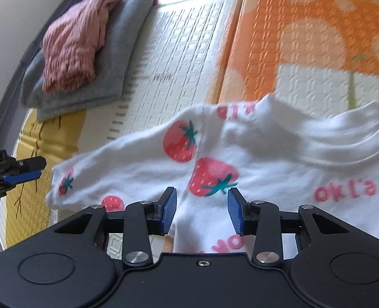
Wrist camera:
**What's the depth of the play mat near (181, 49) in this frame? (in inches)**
10.4 inches.

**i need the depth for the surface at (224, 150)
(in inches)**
7.6 inches.

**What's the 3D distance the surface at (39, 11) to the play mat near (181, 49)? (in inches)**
63.0 inches.

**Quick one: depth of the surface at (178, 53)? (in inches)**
10.4 inches.

